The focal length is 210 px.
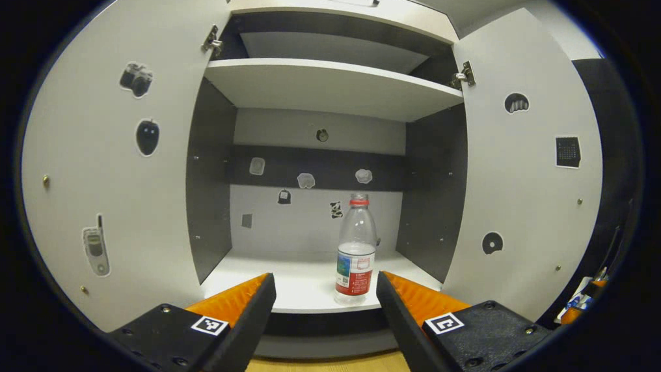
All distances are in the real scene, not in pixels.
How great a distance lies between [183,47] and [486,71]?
45.8cm

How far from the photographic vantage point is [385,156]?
583 mm

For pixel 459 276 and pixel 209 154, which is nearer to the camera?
pixel 459 276

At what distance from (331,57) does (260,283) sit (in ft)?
1.893

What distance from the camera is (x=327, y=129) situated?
553 mm

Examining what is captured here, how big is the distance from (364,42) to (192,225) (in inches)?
21.82

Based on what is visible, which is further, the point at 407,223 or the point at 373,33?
the point at 407,223

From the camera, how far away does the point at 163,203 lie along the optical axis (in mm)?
192

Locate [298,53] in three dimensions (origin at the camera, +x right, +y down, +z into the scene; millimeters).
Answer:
(-84, -393, 437)

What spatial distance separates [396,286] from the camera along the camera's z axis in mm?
117

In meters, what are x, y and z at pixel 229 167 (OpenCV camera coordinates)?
(-0.262, -0.053, 0.493)

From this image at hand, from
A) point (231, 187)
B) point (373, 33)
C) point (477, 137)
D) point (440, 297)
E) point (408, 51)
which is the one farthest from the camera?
point (231, 187)

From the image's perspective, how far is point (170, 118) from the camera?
187 millimetres

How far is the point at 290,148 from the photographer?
54.0 centimetres

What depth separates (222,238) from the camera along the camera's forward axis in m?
0.454

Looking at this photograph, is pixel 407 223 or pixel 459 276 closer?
pixel 459 276

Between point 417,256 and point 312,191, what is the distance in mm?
346

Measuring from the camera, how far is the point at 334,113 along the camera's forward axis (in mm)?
551

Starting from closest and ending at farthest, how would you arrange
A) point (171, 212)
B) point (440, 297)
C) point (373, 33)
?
point (440, 297)
point (171, 212)
point (373, 33)

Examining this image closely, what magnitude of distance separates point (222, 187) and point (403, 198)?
0.500 meters

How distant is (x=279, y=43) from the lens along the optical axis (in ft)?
1.247

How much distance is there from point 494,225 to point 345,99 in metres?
0.409

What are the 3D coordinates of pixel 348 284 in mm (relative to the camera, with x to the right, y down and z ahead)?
(29, 182, 305)
